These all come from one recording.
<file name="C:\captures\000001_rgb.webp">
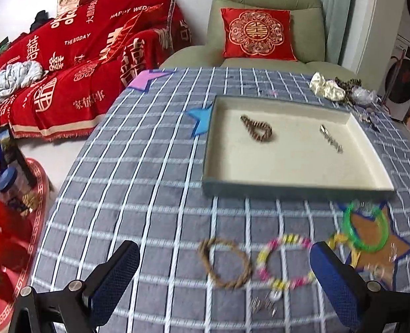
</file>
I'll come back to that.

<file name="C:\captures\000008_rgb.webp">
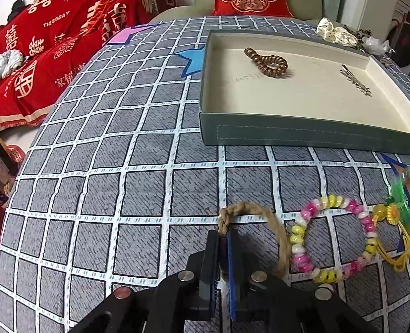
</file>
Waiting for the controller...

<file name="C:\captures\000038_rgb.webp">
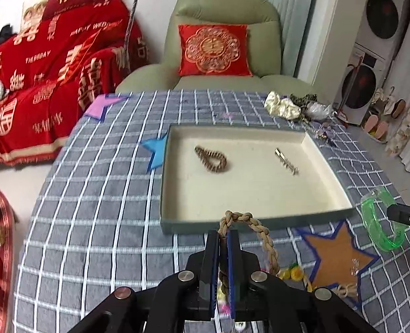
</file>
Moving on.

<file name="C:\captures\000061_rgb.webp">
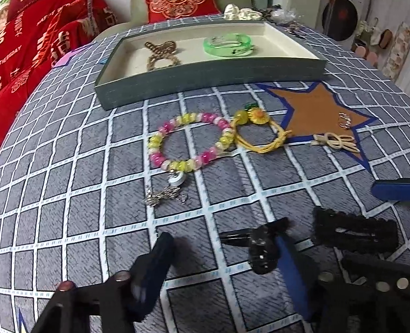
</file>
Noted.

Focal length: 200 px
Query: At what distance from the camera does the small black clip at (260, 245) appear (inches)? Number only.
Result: 4.1
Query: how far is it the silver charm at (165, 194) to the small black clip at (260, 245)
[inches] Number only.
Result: 3.0
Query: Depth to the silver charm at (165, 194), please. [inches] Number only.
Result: 5.7
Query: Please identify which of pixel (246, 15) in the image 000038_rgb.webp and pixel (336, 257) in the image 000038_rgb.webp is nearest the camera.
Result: pixel (336, 257) in the image 000038_rgb.webp
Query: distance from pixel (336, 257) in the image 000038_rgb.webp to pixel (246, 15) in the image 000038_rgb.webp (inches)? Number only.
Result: 56.1
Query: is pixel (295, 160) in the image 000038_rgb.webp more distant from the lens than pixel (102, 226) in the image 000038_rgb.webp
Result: yep
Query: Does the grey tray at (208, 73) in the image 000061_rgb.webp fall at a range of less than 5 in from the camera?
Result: nope
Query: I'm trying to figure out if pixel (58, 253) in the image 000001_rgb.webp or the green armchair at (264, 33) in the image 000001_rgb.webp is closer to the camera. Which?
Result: pixel (58, 253) in the image 000001_rgb.webp
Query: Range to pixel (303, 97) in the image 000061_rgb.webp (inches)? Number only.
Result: 8.2
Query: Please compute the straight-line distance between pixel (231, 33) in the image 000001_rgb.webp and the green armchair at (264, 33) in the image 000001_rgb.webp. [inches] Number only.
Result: 7.1
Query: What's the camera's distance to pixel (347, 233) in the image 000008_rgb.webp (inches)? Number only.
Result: 4.5
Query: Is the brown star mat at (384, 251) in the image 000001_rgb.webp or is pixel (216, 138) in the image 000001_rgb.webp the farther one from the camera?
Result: pixel (216, 138) in the image 000001_rgb.webp
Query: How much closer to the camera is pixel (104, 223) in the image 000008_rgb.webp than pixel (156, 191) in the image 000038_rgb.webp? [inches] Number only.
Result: 6.4
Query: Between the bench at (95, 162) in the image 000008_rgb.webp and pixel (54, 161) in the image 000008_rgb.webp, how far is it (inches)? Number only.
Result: 2.5
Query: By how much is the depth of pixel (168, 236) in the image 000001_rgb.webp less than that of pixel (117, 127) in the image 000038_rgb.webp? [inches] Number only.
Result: 8.2
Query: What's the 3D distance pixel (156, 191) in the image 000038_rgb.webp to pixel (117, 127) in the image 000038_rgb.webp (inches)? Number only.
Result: 8.5
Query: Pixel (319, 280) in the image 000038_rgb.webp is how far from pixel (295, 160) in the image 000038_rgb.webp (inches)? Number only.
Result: 9.3
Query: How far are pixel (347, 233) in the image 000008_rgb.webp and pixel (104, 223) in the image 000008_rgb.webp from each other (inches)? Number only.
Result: 7.1
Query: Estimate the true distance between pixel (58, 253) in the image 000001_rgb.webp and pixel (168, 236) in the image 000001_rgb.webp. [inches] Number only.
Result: 6.2
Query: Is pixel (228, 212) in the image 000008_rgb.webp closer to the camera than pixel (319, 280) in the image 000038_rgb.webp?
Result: yep
